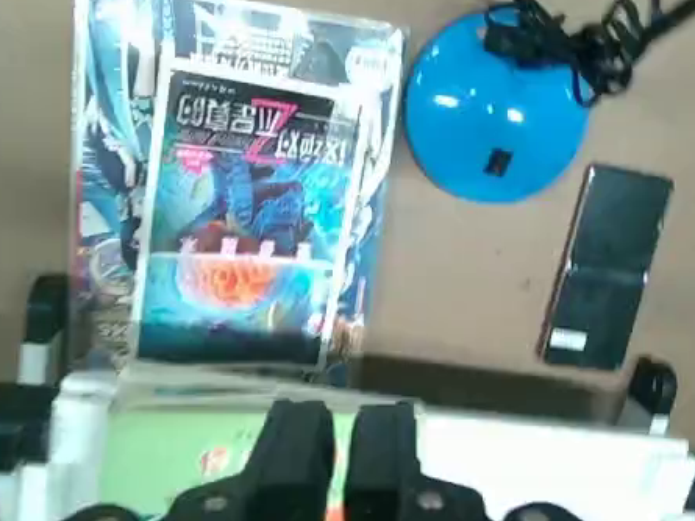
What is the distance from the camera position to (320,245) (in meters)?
0.436

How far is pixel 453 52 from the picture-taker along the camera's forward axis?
0.409 metres

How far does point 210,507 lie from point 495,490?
325 millimetres

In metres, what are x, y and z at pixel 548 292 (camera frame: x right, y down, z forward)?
(0.163, 0.026, 0.480)

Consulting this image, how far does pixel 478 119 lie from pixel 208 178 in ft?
0.623

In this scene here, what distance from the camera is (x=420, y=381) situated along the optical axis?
19.15 inches

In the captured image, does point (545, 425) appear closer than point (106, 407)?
No

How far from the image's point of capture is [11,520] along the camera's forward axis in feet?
1.128

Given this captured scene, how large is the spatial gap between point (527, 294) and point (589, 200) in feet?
0.289

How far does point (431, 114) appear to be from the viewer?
420 mm

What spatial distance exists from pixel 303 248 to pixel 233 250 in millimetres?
50

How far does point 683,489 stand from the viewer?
1.269 feet

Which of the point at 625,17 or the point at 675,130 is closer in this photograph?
the point at 625,17

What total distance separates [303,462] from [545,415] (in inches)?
17.34

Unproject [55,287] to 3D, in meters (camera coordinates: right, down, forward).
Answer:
(-0.193, 0.018, 0.411)

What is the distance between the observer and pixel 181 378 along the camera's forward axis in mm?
325

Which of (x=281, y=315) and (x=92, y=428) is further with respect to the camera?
(x=281, y=315)

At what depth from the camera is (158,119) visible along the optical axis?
365 mm

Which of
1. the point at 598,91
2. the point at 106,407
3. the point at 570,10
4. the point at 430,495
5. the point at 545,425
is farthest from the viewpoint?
the point at 570,10

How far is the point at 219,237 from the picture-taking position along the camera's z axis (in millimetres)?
408

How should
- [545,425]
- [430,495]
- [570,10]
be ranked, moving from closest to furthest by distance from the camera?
[430,495] < [545,425] < [570,10]

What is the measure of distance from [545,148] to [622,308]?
0.505 ft

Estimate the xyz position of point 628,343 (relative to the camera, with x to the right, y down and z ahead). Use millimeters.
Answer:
(236, 70, 494)
